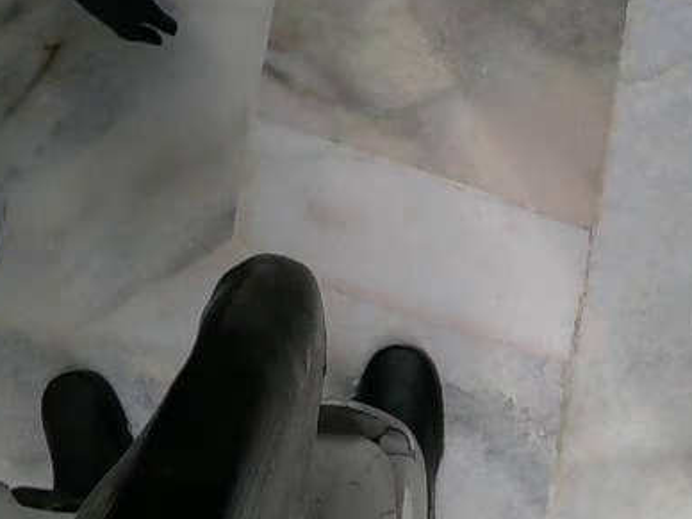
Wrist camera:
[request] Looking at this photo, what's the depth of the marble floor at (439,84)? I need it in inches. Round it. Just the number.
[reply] 23
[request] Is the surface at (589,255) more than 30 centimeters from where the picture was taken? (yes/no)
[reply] yes
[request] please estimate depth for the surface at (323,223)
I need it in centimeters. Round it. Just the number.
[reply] 60
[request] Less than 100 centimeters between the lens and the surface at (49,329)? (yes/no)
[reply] yes
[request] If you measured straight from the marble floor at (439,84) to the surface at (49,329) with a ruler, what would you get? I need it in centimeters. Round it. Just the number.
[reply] 39
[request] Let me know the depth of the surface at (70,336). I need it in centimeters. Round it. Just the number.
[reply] 62
